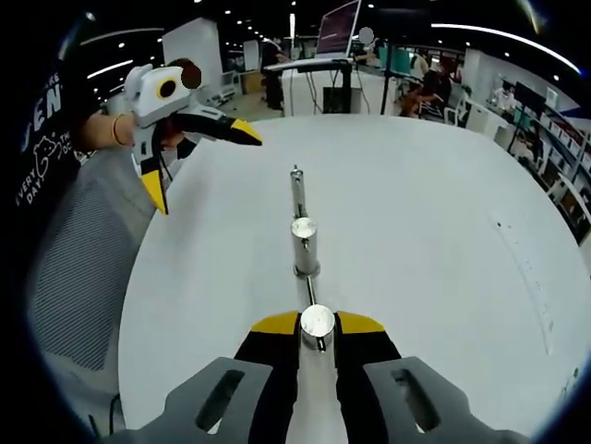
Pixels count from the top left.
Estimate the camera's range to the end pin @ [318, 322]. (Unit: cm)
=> about 10.2 cm
